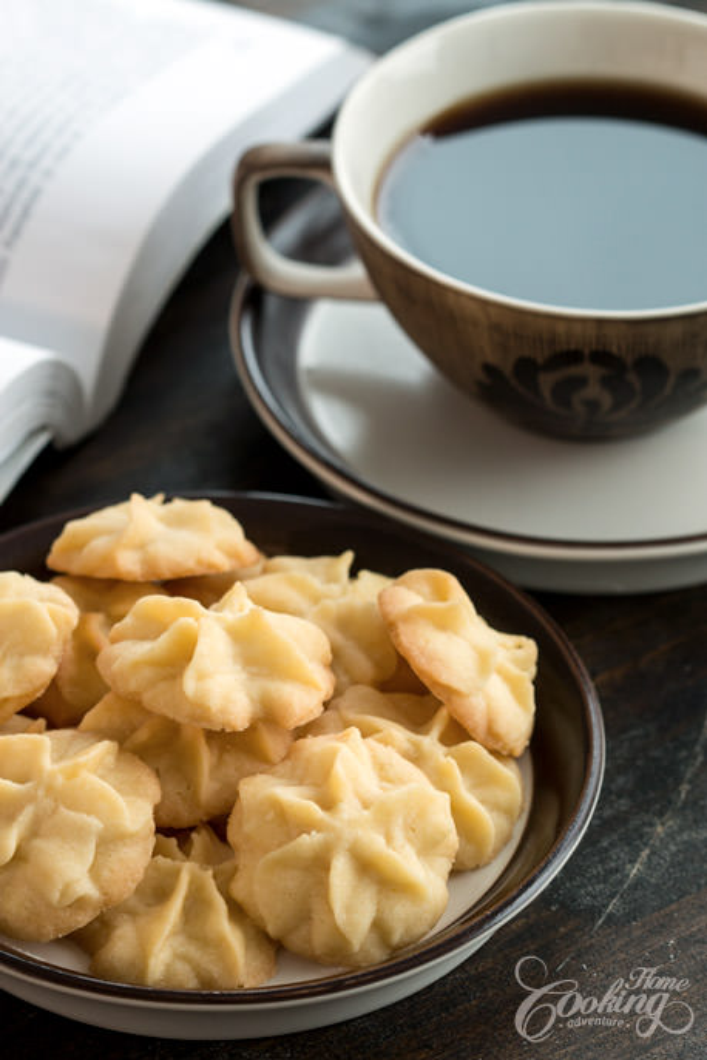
Does the cup handle located at x=258, y=241 measure less than 4.9 centimetres from side to side?
a) No
b) Yes
b
open gripper how much for the swirled cookie located at x=343, y=849?
a) 4.1 centimetres
b) 8.6 centimetres
c) 17.8 centimetres
a
Length of the cup handle located at x=258, y=241 (longest side)?
a) 1.8 centimetres
b) 8.5 centimetres
c) 18.3 centimetres
d) 3.9 centimetres
d
